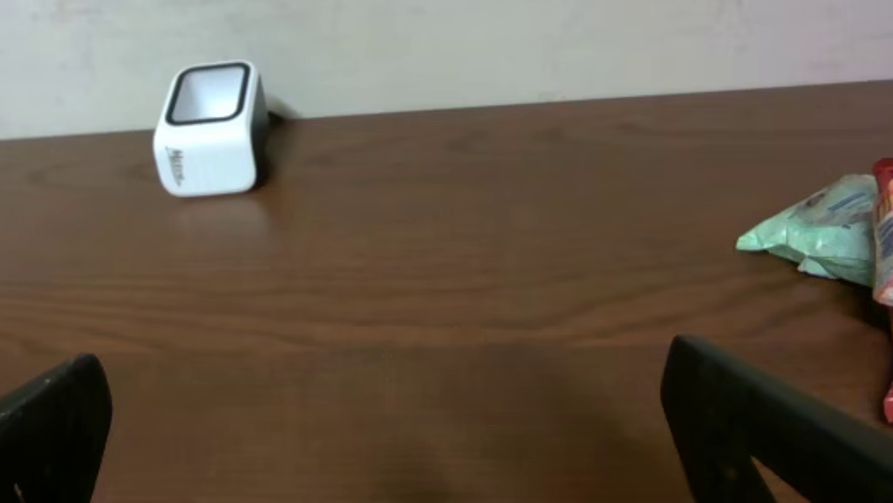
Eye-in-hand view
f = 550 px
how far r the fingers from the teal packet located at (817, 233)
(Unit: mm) around 358 mm
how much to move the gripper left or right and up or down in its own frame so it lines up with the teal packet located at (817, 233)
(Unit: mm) 268 mm right, 88 mm down
